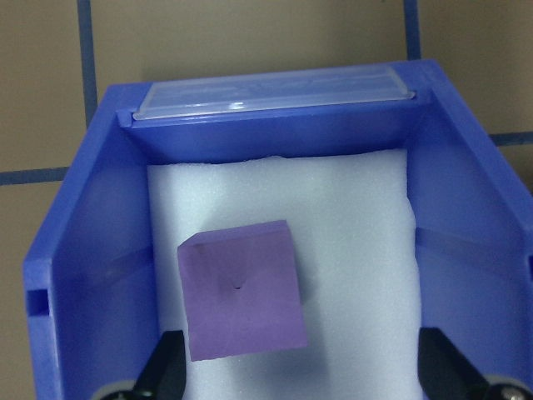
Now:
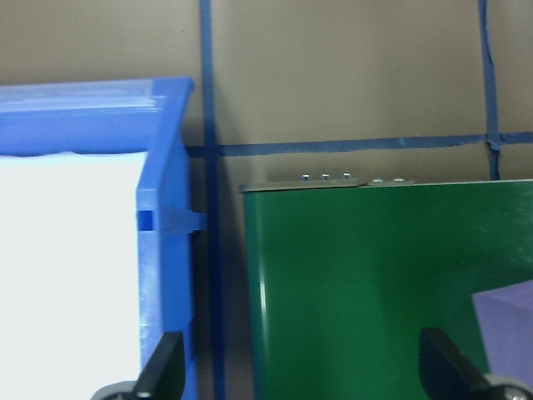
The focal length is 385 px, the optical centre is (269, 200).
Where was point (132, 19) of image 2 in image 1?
out of view
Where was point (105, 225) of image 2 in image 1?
[324, 241]
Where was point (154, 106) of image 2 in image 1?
[412, 98]
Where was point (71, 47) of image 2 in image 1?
[245, 26]
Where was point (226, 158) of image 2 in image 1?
hidden
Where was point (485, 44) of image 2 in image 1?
out of view
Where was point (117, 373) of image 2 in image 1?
out of view
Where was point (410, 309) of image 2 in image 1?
out of view
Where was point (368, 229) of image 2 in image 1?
out of view
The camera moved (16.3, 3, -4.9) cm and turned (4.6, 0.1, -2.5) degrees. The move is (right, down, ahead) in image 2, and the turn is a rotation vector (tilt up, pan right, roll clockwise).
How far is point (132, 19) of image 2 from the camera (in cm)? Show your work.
Match in image 1: out of view, so can't triangulate
Depth by eye ≈ 34.1 cm
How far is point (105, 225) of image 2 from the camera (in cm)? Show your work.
Match in image 1: (324, 241)
Lens distortion: small
Corrected for the turn = (324, 241) rotated by (-4.6, -0.1, 2.5) degrees = (321, 275)
Shift in x = 321 - 105 = 216 px
Pixels from centre = 321 - 269 = 52 px
Depth = (focal length × move right - pixels from centre × move ahead) / shift = (385 × 16.3 - 52 × (-4.9)) / 216 = (6275.5 - (-254.8)) / 216 = 6530.3 / 216 = 30.2 cm
